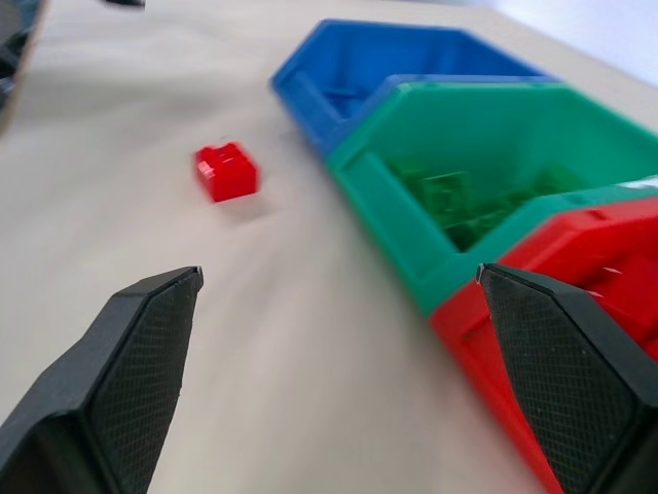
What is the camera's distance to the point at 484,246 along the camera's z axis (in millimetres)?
168

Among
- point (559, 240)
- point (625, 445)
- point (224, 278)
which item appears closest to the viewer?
point (625, 445)

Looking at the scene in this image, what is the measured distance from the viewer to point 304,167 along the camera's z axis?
0.989 ft

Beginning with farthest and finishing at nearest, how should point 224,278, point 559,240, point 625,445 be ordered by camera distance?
1. point 224,278
2. point 559,240
3. point 625,445

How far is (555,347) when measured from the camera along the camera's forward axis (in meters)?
0.072

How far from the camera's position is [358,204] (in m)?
0.223

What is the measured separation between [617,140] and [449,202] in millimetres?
115

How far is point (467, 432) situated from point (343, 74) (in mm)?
275

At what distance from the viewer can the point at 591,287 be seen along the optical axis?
6.83 inches

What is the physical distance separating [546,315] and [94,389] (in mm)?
76

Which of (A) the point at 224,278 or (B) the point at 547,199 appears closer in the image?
(B) the point at 547,199

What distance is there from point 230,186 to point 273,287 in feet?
0.259

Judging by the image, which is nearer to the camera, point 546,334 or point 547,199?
point 546,334

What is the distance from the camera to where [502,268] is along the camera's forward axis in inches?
3.79

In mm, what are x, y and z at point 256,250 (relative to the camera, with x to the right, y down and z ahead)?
(-39, 3, 236)

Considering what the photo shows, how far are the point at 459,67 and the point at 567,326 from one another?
0.340 metres

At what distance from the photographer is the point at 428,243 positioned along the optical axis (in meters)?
0.189

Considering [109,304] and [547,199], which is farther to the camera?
[547,199]

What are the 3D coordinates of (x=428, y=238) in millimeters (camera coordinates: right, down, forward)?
(49, -4, 190)

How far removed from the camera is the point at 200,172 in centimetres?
25.4

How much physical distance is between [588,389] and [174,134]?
30.6 cm

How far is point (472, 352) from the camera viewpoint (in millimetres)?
161

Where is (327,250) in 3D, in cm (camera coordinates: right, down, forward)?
(0.3, 0.3, 24.2)
